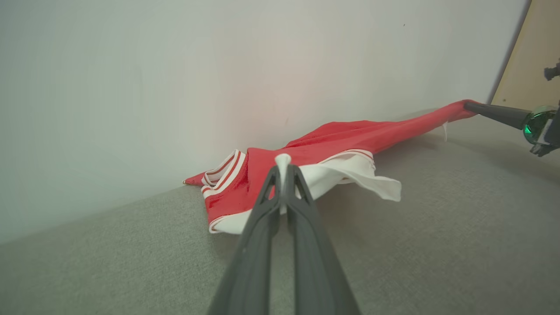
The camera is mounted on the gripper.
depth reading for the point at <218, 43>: 15 inches
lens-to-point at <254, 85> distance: 17 inches
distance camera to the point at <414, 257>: 7 inches
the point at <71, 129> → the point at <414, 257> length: 19 inches
